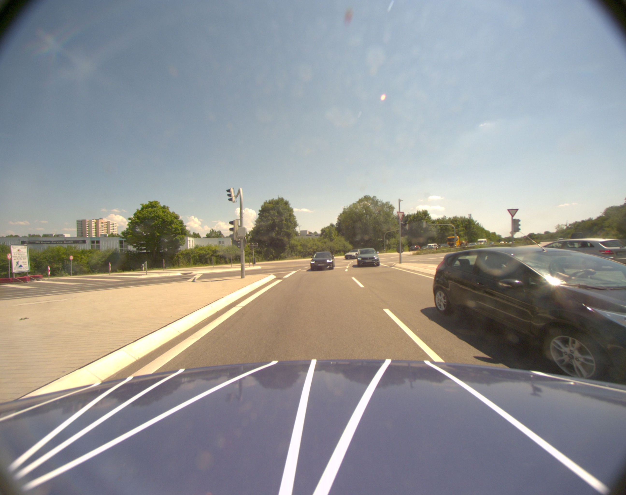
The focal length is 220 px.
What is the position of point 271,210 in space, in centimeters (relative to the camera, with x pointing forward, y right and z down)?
(4628, -901, -820)

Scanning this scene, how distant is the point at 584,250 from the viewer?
1162cm

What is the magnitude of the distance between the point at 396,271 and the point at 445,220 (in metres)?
74.3

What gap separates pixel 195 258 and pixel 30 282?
19554 mm

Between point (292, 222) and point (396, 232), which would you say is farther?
point (396, 232)

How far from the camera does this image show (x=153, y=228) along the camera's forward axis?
134ft

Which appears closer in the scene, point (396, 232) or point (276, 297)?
point (276, 297)

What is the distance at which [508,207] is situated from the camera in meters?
19.1

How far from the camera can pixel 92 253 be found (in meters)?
35.4

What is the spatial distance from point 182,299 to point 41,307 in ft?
17.4

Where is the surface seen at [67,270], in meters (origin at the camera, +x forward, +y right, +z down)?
(32.63, -36.70, 3.02)

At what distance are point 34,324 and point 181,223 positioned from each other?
125ft

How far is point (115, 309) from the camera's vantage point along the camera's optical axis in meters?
6.77

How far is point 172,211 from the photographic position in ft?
132

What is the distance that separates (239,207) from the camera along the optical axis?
12.4 m

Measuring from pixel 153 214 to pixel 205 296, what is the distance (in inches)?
1382

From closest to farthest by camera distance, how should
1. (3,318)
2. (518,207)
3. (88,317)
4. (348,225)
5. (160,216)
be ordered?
(88,317)
(3,318)
(518,207)
(160,216)
(348,225)

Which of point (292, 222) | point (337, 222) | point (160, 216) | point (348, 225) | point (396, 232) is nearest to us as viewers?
point (160, 216)

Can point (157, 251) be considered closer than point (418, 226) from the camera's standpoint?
Yes

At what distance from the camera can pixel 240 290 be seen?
8726 millimetres

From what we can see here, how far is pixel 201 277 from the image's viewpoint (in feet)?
59.8

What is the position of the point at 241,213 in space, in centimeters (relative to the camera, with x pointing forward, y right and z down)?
(1229, -409, -204)

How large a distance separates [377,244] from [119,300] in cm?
5773
